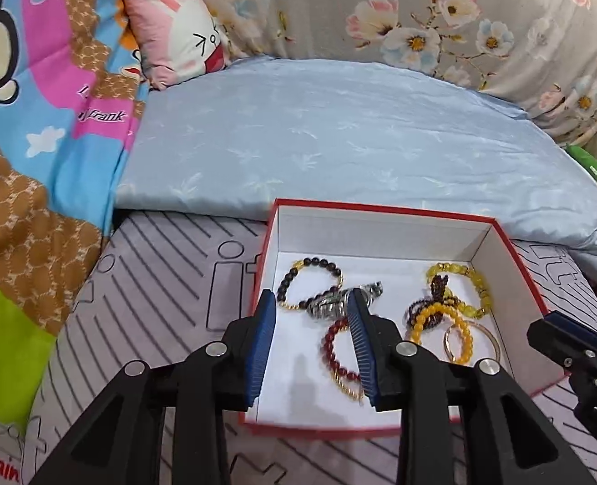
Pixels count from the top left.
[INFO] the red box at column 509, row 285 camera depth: 21 cm
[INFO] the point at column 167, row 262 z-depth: 26 cm
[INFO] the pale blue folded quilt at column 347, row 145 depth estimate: 39 cm
